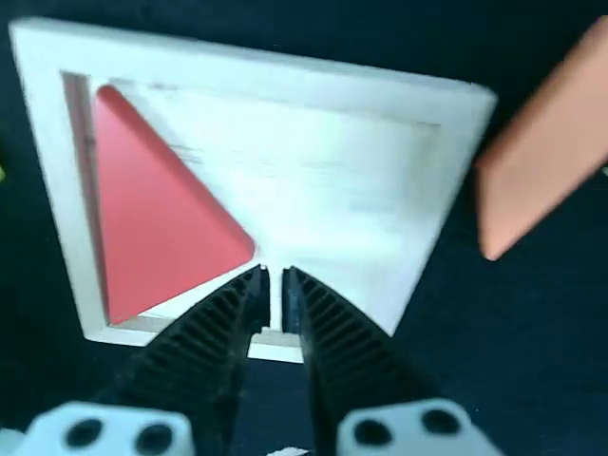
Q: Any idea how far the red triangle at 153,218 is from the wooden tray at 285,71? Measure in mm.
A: 64 mm.
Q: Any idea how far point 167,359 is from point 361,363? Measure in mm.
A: 41 mm.
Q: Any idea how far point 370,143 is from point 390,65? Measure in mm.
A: 22 mm.
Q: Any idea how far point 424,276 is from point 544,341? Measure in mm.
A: 70 mm.
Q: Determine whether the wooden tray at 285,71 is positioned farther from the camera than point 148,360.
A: Yep.
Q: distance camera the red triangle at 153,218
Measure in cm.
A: 13.8 cm.
